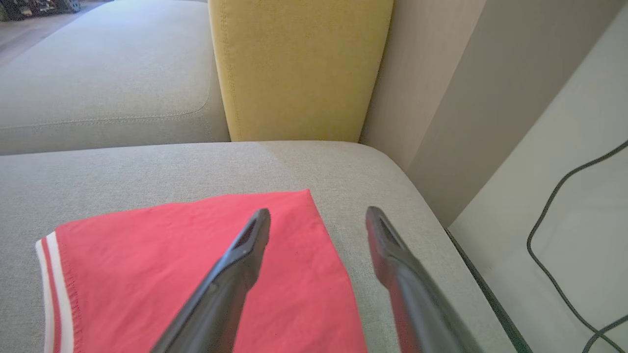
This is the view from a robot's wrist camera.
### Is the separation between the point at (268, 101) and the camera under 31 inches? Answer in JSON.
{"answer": true}

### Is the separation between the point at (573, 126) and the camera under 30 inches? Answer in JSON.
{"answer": true}

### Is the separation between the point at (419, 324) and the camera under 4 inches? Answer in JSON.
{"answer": true}

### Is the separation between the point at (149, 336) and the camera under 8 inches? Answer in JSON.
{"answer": true}

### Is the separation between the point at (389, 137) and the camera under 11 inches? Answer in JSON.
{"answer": false}

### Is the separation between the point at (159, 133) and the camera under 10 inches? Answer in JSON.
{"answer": false}

